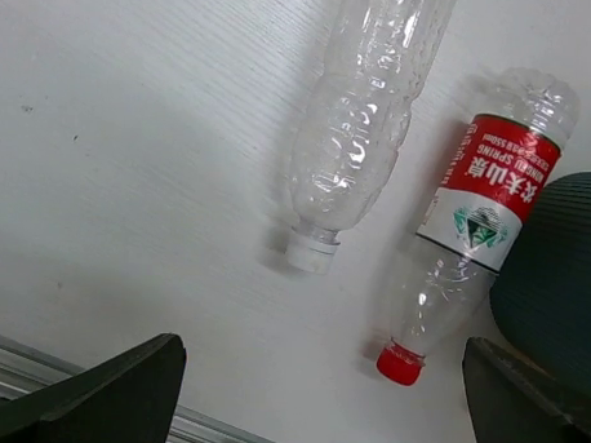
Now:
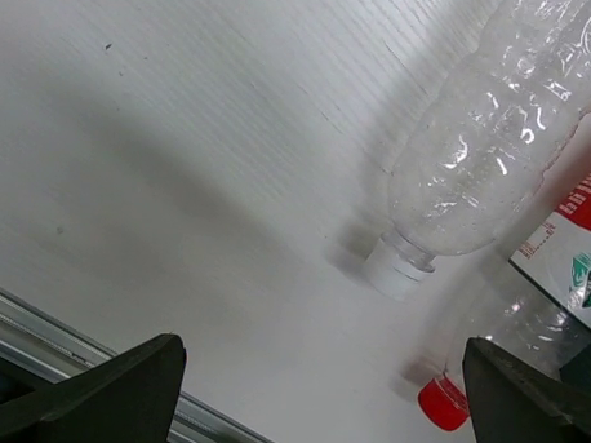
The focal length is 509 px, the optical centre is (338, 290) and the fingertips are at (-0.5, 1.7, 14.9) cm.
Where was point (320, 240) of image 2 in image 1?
[252, 249]
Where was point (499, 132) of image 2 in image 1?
[355, 126]
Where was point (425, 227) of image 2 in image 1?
[323, 211]
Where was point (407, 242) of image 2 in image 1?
[315, 226]
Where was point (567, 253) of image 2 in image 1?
[449, 211]
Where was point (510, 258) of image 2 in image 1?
[416, 232]
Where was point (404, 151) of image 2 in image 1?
[295, 159]
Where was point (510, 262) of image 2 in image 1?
[417, 234]
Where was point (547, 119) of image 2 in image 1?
[386, 109]
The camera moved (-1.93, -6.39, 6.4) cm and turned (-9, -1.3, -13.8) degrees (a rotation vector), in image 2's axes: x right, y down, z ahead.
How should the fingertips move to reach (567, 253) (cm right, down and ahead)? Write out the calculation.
Same point in image 1: (449, 211)
Lens distortion: small
Without the rotation = (449, 211) rotated by (9, 1.3, 13.8) degrees = (491, 158)
Shift in y = 158 - 253 = -95 px
Pixels from centre = 158 - 290 = -132 px
Depth = (focal length × move down - pixels from centre × move ahead) / shift = (509 × (-6.39) - (-132) × 6.4) / (-95) = (-3252.51 - (-844.8)) / (-95) = -2407.71 / (-95) = 25.3 cm
Right of the camera = (x - centre x) × depth / focal length = (567 - 338) × 25.3 / 509 = 11.4 cm
Down from the camera = (y - centre y) × depth / focal length = (253 - 290) × 25.3 / 509 = -1.8 cm
From the fingertips = (right, down, depth) - fingertips = (11.4, -1.8, 25.3) - (-0.5, 1.7, 14.9) = (11.9, -3.5, 10.4) cm
Between the fingers? no
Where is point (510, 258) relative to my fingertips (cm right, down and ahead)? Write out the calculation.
Same point in image 1: (416, 232)
Lens distortion: small
Without the rotation = (416, 232) rotated by (9, 1.3, 13.8) degrees = (452, 172)
Shift in y = 172 - 258 = -86 px
Pixels from centre = 172 - 290 = -118 px
Depth = (focal length × move down - pixels from centre × move ahead) / shift = (509 × (-6.39) - (-118) × 6.4) / (-86) = (-3252.51 - (-755.2)) / (-86) = -2497.31 / (-86) = 29.0 cm
Right of the camera = (x - centre x) × depth / focal length = (510 - 338) × 29.0 / 509 = 9.8 cm
Down from the camera = (y - centre y) × depth / focal length = (258 - 290) × 29.0 / 509 = -1.8 cm
From the fingertips = (right, down, depth) - fingertips = (9.8, -1.8, 29.0) - (-0.5, 1.7, 14.9) = (10.3, -3.5, 14.1) cm
Between the fingers? no
